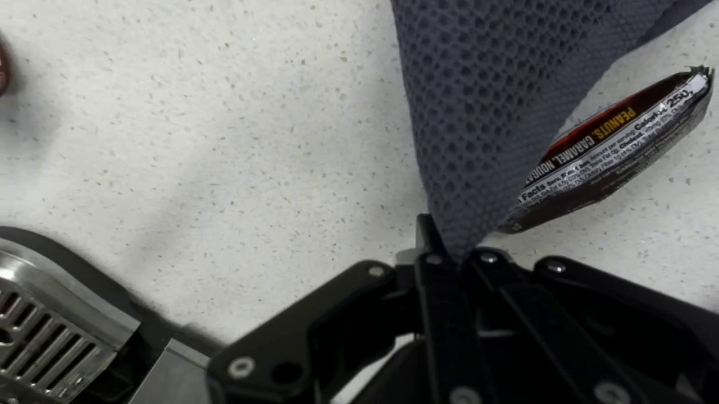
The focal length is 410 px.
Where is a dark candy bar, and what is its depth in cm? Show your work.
Location: (612, 151)
Opposite edges: (585, 122), (627, 181)
Size in the image = sqrt((627 - 585)^2 + (181 - 122)^2) = 72 px
True size ≈ 3.6 cm
Distance from the camera = focal length * true size / size in the image = 410 * 3.6 / 72 = 20.5 cm
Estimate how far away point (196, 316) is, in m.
0.320
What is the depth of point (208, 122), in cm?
23.2
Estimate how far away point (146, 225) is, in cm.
27.5
